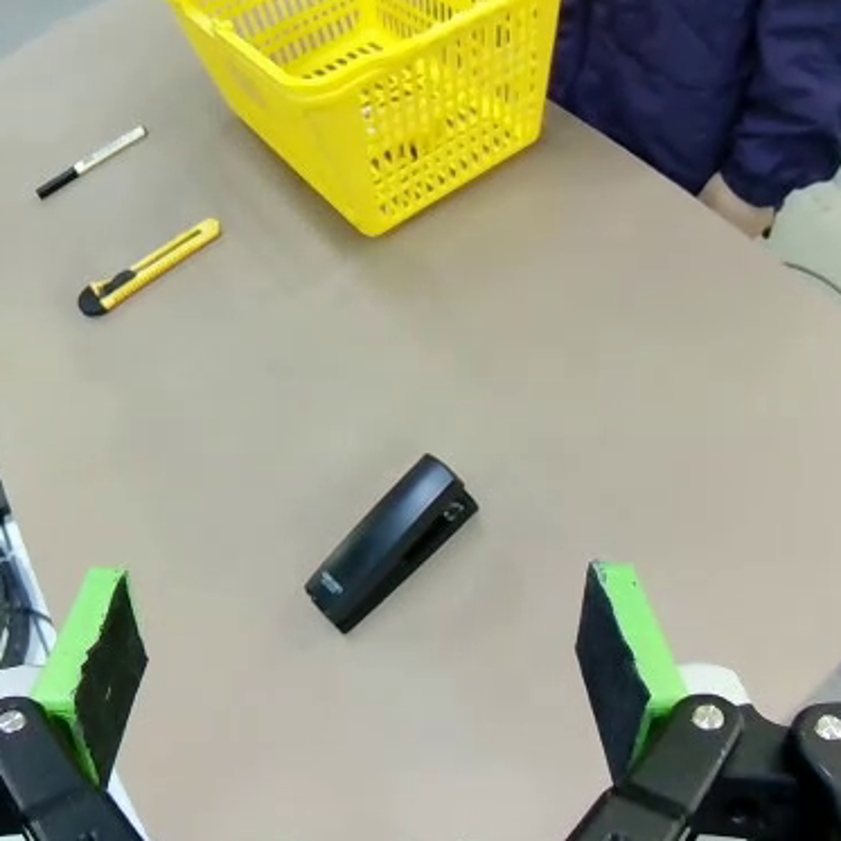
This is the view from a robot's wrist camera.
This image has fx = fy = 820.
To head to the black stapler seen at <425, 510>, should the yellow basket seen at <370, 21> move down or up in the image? Down.
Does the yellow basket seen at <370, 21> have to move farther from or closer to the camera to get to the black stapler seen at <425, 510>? Closer.
